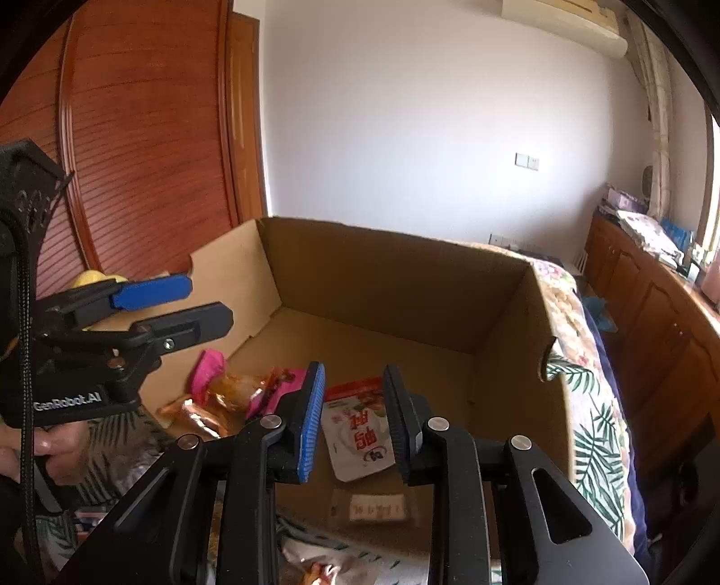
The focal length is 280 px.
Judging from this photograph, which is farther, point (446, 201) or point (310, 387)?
point (446, 201)

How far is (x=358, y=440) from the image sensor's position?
195 mm

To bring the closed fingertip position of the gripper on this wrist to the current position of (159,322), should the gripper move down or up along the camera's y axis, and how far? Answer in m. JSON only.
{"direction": "up", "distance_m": 0.026}

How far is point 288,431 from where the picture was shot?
0.075 m

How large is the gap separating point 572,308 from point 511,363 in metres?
0.875

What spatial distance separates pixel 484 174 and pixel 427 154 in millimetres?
394

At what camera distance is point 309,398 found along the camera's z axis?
0.090 meters

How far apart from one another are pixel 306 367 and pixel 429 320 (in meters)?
0.139

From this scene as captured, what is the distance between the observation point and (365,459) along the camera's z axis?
183mm

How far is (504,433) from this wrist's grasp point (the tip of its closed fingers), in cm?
11.4

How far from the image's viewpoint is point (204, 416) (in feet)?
0.654

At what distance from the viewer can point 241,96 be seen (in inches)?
57.33

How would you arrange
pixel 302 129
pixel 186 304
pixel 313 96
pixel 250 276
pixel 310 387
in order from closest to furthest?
pixel 310 387 → pixel 186 304 → pixel 250 276 → pixel 313 96 → pixel 302 129

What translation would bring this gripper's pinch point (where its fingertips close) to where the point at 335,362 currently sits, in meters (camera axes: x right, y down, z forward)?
(-0.019, 0.031, 0.158)

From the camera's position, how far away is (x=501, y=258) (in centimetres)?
22.2

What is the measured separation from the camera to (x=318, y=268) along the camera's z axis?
0.310 meters

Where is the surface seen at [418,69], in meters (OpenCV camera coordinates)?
(0.411, -1.438, 1.266)

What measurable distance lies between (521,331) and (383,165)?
1.801 m

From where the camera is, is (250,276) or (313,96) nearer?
(250,276)

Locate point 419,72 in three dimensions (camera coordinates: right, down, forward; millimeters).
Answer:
(420, -1420, 1275)

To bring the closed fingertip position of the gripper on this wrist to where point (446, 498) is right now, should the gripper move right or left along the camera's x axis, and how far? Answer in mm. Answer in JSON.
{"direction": "right", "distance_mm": 19}

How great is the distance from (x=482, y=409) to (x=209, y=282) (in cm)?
28.3

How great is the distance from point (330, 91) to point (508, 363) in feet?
6.557

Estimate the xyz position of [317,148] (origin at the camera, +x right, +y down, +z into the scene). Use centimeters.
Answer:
(-25.3, -108.9, 179.5)

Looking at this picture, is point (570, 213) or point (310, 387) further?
point (570, 213)

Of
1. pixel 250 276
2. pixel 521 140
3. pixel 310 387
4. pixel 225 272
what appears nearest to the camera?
pixel 310 387

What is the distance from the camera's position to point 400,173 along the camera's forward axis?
171.9 centimetres
